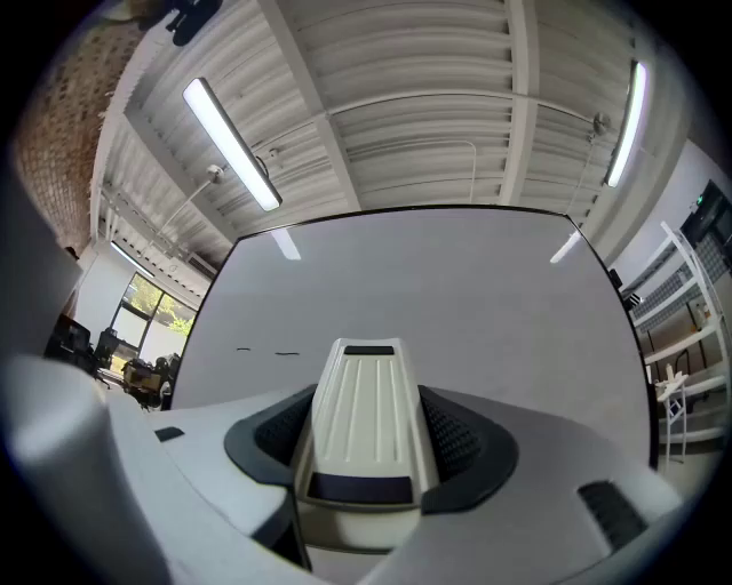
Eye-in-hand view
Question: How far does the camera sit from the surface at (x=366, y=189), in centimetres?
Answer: 136.4 cm

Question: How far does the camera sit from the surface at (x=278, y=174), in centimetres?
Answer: 125.2 cm

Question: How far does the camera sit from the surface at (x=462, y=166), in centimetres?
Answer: 110.6 cm

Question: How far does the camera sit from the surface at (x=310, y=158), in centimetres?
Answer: 115.4 cm

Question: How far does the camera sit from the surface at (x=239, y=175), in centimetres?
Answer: 94.2 cm

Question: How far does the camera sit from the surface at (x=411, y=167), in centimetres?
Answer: 118.0 cm

